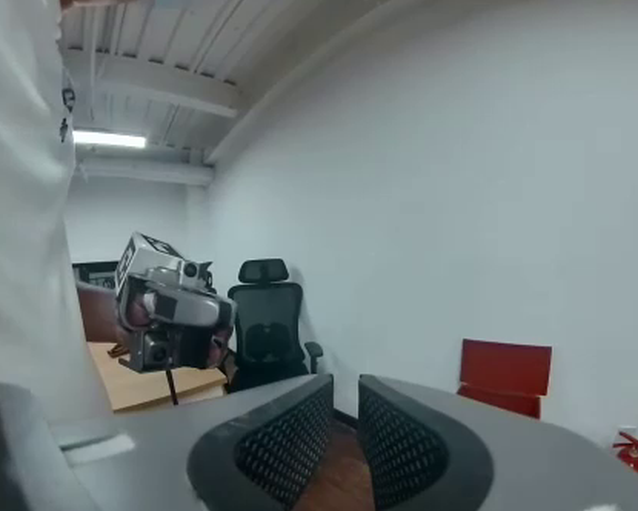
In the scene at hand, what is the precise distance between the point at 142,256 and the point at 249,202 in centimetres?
177.7

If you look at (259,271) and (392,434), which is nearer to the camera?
(392,434)

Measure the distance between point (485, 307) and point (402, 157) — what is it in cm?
69.0

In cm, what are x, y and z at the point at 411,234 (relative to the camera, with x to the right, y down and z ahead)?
(37.0, -8.8, 88.8)

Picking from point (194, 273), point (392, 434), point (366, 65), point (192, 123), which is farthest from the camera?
point (192, 123)

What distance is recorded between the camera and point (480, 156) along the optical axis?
2.246ft

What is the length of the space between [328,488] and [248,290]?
3.594ft

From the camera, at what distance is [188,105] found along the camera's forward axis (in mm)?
1820

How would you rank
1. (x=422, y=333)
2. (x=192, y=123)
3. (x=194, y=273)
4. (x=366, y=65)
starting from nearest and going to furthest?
(x=194, y=273), (x=422, y=333), (x=366, y=65), (x=192, y=123)

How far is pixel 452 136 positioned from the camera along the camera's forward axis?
75.9 centimetres

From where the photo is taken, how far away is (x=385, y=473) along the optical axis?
7.3 centimetres

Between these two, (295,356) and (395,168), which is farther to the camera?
(295,356)

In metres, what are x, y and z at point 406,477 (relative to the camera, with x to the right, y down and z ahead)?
(0.031, 0.084, 0.062)

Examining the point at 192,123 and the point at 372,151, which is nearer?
the point at 372,151

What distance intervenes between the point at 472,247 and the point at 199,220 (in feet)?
10.111

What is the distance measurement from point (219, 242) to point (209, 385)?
212.7 cm

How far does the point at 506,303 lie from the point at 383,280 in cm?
50.0

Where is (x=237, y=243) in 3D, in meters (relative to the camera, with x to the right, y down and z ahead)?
(-0.738, -0.108, 2.087)

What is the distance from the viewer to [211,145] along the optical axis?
2.822 m

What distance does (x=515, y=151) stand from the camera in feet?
1.942

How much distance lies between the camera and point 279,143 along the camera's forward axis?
163.8 cm

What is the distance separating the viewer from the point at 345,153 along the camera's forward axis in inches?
45.89

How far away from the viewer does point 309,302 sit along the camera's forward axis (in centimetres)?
133.6
